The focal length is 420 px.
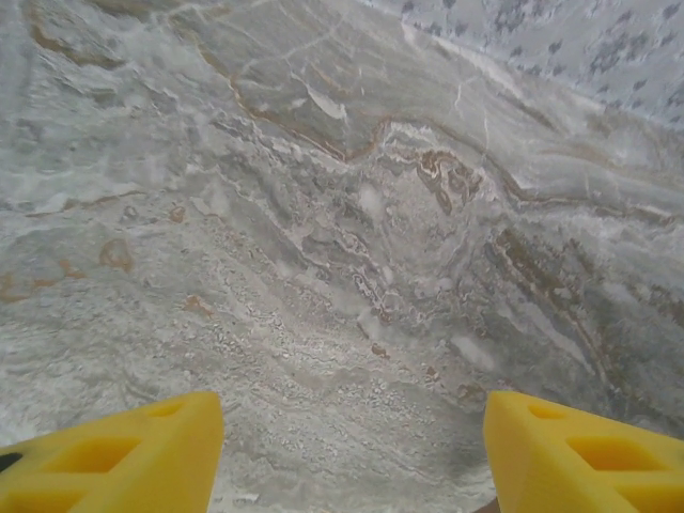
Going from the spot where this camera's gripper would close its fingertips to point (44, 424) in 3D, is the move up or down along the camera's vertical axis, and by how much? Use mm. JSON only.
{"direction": "down", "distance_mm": 30}

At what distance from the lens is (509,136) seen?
334mm

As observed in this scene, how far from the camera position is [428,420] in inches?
8.90

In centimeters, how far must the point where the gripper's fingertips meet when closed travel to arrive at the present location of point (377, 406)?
13.3

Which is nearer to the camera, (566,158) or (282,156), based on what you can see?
(282,156)

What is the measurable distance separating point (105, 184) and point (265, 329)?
0.341ft

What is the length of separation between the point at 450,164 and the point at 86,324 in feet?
0.786

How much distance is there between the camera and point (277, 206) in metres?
0.232

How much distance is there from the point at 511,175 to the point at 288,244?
19.1cm

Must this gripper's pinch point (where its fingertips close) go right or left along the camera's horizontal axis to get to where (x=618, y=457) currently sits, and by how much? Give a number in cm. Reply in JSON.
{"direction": "right", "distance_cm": 4.4}

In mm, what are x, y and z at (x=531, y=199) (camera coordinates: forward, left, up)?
(320, -141, 44)

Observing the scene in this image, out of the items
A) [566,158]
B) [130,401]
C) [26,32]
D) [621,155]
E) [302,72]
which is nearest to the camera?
[130,401]

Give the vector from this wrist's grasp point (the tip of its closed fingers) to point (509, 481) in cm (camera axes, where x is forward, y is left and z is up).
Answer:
(-1.3, -3.0, -0.8)

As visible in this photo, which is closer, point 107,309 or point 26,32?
point 107,309

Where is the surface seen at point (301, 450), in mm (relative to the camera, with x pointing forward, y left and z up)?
(196, 21, -91)

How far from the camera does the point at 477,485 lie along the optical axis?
225 millimetres

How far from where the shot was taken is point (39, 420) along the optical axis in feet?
0.529

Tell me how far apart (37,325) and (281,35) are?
0.219 meters

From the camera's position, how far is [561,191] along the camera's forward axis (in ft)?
1.108

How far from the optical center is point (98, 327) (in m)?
0.179

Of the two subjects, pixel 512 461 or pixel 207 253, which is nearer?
pixel 512 461

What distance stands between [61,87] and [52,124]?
0.073ft

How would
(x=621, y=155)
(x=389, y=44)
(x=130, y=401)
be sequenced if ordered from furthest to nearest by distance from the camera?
(x=621, y=155)
(x=389, y=44)
(x=130, y=401)

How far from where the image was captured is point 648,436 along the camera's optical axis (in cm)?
6.8

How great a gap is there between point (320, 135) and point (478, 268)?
0.437ft

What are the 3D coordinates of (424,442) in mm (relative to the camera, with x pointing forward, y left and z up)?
(221, -41, -99)

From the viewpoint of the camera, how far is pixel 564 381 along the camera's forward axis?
0.899ft
